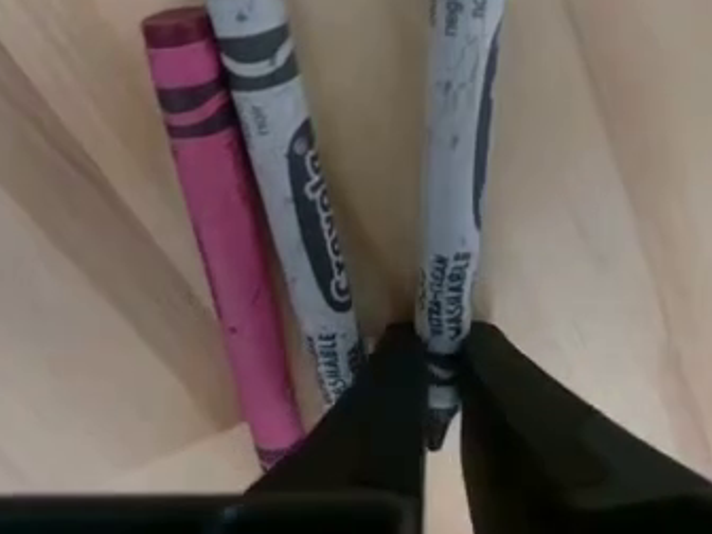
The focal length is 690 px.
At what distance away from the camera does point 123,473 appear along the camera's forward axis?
122 mm

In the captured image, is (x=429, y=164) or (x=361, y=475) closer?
(x=361, y=475)

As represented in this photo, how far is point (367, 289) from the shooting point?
0.329 feet

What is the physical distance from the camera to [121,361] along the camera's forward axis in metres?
0.11

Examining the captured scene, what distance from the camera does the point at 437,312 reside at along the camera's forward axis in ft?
0.31

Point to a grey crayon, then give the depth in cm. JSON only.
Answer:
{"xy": [460, 100], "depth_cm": 7.8}

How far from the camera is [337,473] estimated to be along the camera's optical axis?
2.45 inches

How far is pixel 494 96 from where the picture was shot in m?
0.08

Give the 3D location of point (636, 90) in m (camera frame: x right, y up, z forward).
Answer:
(0.035, 0.022, 0.084)

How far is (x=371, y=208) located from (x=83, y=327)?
1.86 inches

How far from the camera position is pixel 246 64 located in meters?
0.08

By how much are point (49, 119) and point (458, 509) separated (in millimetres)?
94

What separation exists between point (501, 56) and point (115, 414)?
0.268ft

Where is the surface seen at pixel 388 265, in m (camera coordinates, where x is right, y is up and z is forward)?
(0.005, 0.000, 0.098)

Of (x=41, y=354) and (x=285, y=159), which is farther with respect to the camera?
(x=41, y=354)

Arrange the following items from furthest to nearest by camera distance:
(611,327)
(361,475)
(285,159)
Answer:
(611,327)
(285,159)
(361,475)

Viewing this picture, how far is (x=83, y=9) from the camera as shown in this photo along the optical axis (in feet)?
0.26

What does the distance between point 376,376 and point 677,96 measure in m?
0.05
